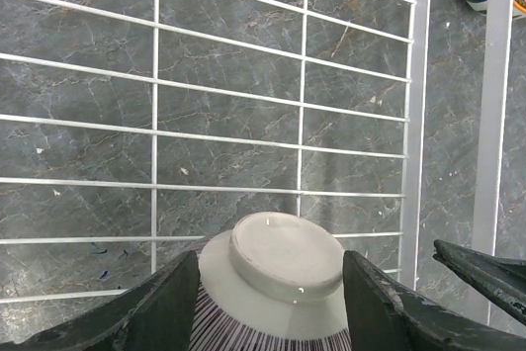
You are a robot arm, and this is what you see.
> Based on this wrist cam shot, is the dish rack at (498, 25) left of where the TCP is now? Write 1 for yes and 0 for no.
0
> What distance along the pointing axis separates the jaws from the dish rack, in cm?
13.1 centimeters.
